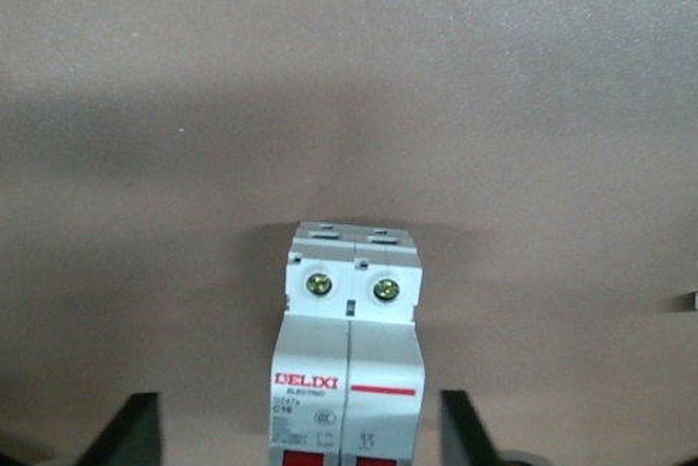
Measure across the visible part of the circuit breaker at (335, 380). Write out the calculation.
Real size ≈ 3.6 cm
Edge pixels: (269, 374), (423, 390)
Size in pixels = √((423 − 269)² + (390 − 374)²) = 155 px
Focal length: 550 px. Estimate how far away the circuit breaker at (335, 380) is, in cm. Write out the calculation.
Depth = focal length × real size / size in pixels = 550 × 3.6 / 155 = 12.8 cm
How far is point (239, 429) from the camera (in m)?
0.203
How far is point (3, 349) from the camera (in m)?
0.198
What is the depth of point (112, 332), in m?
0.195
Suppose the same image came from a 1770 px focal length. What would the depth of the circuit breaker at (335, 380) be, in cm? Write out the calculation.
Depth = focal length × real size / size in pixels = 1770 × 3.6 / 155 = 41.1 cm
